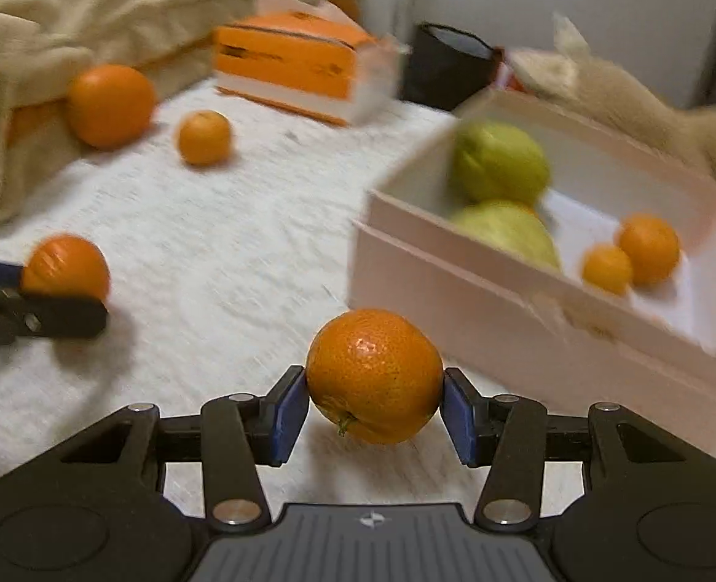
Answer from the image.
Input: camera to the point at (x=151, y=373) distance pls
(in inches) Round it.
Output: 7 inches
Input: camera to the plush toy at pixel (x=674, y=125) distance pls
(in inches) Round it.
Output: 11 inches
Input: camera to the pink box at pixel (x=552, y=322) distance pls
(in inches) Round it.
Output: 6 inches
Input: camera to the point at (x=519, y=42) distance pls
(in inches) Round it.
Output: 60 inches
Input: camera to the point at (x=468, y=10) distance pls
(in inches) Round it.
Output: 59 inches
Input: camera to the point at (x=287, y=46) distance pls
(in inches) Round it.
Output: 14 inches
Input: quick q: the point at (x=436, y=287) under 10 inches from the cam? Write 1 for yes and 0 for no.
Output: 1
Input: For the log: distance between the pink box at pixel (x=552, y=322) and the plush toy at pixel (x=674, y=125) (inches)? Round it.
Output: 10 inches
